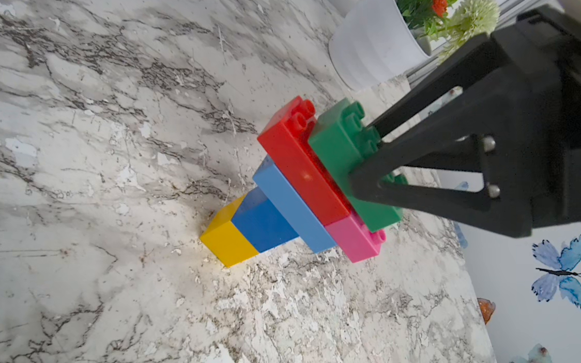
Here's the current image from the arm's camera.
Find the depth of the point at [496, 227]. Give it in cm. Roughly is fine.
around 14 cm
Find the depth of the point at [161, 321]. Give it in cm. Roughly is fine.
around 21 cm
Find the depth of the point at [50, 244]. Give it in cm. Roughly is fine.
around 18 cm
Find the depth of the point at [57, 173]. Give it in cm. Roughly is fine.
around 20 cm
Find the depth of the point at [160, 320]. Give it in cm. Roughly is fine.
around 21 cm
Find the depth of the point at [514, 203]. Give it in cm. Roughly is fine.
around 14 cm
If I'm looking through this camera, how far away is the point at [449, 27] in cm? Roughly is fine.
around 58 cm
